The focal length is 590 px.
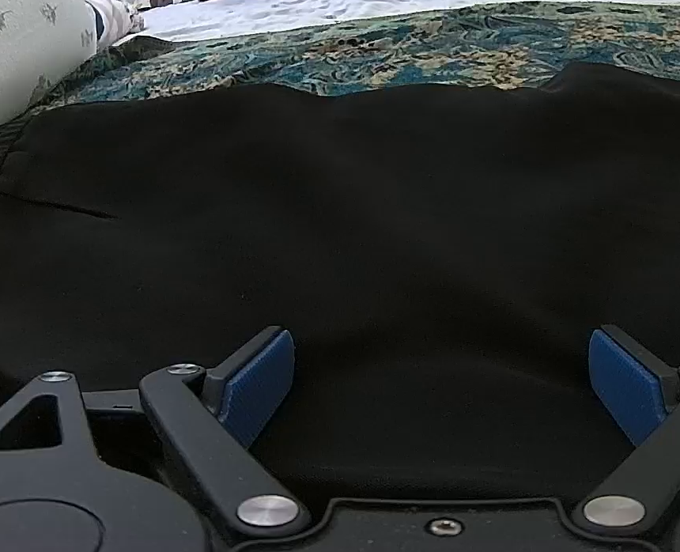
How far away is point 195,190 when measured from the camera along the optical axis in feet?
0.765

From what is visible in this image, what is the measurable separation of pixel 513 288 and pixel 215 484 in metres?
0.117

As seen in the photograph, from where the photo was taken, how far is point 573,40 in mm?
414

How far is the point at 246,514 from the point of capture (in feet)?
0.214

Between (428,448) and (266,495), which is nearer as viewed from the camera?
(266,495)

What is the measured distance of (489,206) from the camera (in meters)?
0.205

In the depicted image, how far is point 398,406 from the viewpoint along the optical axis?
14.4 cm

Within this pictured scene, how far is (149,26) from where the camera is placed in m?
0.967

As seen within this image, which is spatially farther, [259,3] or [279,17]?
[259,3]

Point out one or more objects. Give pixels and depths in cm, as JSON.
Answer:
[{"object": "teal-and-gold patterned bedspread", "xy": [527, 47], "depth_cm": 41.1}]

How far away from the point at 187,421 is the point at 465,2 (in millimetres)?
629

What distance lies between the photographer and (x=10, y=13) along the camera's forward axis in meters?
0.494

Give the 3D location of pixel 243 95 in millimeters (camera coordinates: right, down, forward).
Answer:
(-46, -80, 258)

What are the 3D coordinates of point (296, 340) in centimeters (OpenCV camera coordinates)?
(-1.2, 1.8, 16.6)

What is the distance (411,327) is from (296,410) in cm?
3.9

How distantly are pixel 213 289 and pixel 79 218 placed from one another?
0.088 meters

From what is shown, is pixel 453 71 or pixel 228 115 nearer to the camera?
pixel 228 115

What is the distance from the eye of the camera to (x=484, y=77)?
14.23 inches
